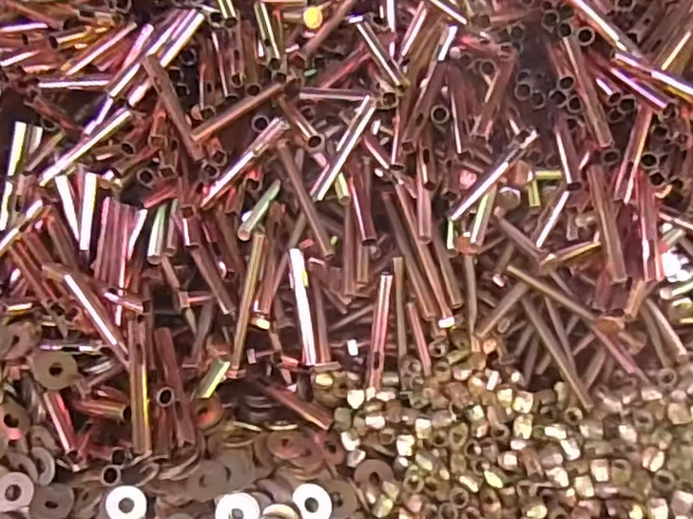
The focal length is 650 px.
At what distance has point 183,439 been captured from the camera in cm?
41.1

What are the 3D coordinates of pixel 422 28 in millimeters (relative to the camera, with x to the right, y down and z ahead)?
(62, -189, 530)

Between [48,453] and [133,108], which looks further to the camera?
[133,108]

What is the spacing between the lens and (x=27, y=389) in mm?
434

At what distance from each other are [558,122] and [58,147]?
37.4cm

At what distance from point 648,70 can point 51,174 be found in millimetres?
428

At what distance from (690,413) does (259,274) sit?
0.987ft

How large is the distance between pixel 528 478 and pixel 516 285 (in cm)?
13.2

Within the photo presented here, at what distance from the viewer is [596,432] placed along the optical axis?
16.92 inches

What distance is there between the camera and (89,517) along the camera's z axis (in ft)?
1.368

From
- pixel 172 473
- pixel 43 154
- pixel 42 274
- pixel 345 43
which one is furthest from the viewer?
pixel 345 43

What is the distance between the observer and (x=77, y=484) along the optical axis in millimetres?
425

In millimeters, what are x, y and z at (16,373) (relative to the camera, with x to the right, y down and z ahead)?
(-221, 76, 430)

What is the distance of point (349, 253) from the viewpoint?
0.449 m

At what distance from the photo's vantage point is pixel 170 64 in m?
0.480

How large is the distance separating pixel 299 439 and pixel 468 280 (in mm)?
161

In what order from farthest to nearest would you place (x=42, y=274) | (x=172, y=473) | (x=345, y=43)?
1. (x=345, y=43)
2. (x=42, y=274)
3. (x=172, y=473)

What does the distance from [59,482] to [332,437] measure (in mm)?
182

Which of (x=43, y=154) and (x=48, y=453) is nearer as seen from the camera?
(x=48, y=453)

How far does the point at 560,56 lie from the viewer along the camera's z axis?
0.466 meters

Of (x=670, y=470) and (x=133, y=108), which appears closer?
(x=670, y=470)

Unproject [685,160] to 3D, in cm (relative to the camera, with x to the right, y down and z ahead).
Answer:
(23.7, -7.0, 45.9)

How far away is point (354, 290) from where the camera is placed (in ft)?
1.445
